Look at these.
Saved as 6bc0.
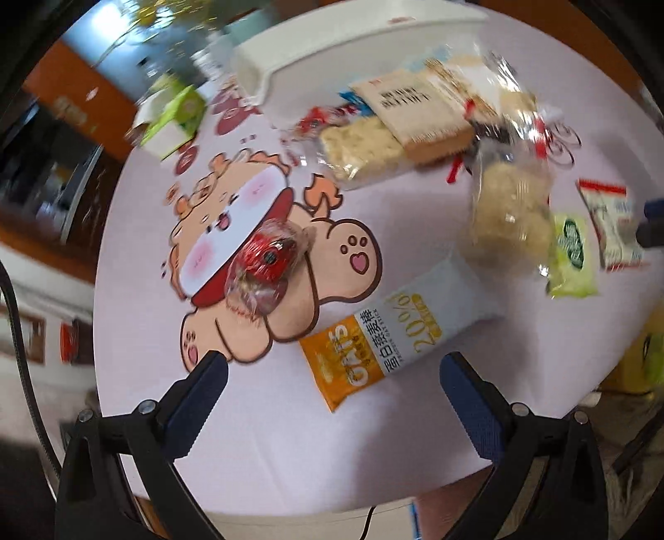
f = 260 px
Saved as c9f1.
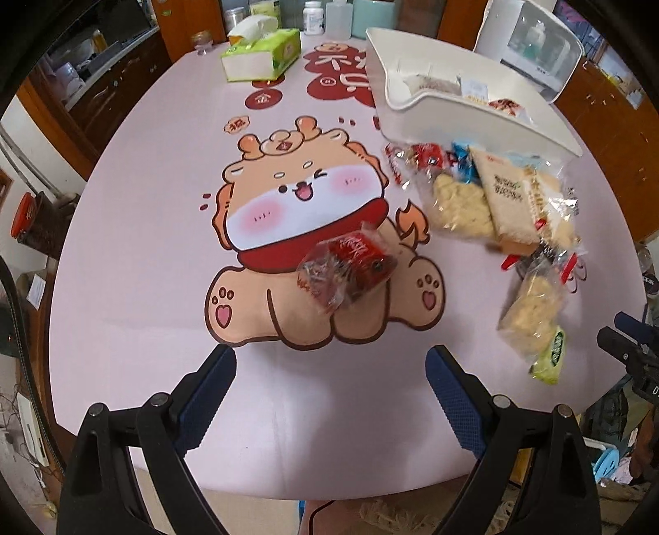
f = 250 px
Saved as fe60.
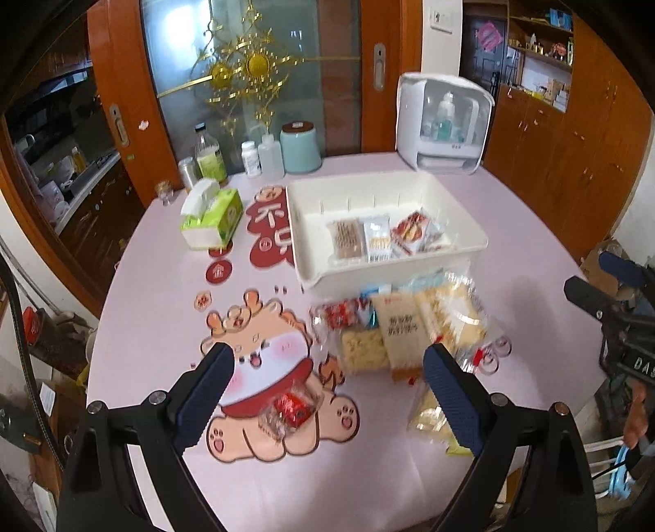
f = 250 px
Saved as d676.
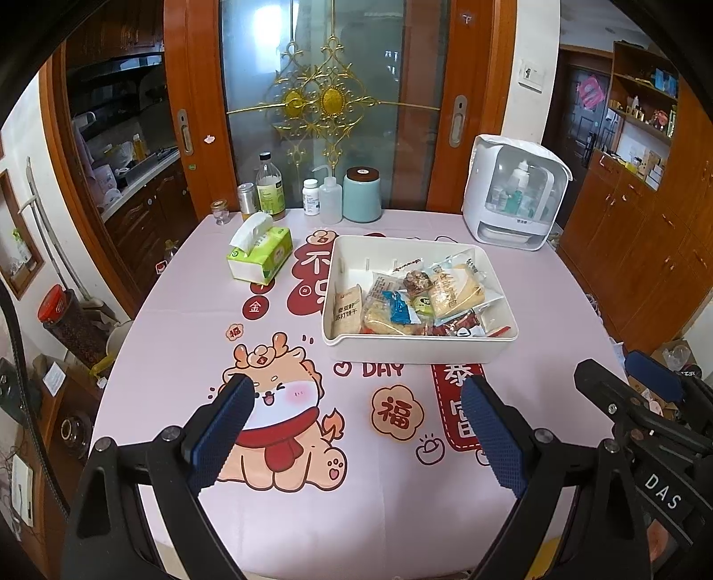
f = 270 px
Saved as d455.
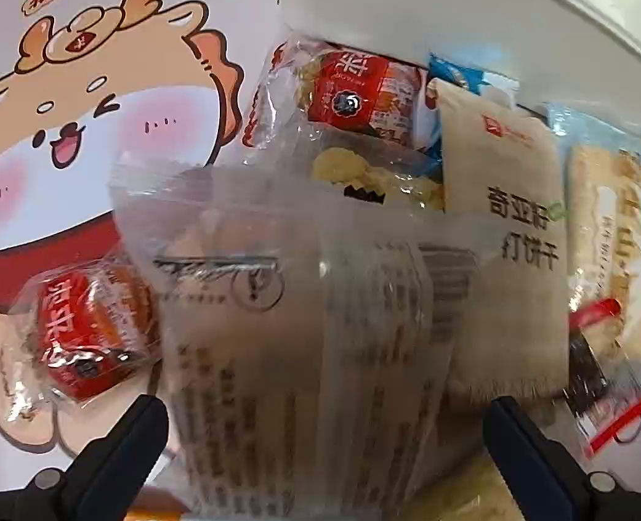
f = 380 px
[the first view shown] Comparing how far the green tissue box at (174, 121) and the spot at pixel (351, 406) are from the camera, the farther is the green tissue box at (174, 121).
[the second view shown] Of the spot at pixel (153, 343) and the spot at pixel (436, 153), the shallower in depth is the spot at pixel (153, 343).
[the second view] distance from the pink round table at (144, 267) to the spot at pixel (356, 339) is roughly 21.7 cm
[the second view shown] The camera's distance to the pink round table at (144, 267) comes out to 20.8 cm.
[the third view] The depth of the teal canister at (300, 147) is 60.3 cm.
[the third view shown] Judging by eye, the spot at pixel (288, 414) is 25.9 cm from the camera.
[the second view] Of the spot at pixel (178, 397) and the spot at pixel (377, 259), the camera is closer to the spot at pixel (178, 397).
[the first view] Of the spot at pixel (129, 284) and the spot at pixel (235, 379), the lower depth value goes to the spot at pixel (235, 379).
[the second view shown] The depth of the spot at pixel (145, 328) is 19.0 cm.
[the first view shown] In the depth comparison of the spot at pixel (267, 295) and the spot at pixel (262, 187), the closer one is the spot at pixel (267, 295).
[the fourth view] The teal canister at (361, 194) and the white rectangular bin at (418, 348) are 45.2 cm apart.
